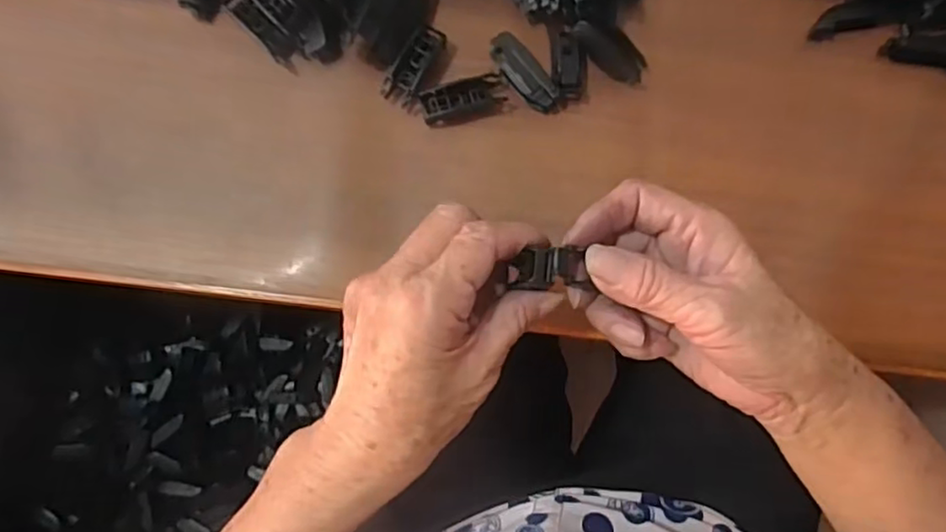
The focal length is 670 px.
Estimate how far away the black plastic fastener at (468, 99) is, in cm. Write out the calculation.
Endpoints: (420, 113), (506, 88)
Actual size: about 5.1 cm
Apparent size = sqrt((506 - 420)^2 + (113 - 88)^2) = 90 px
Depth = focal length * actual size / apparent size = 670 * 5.1 / 90 = 38.0 cm
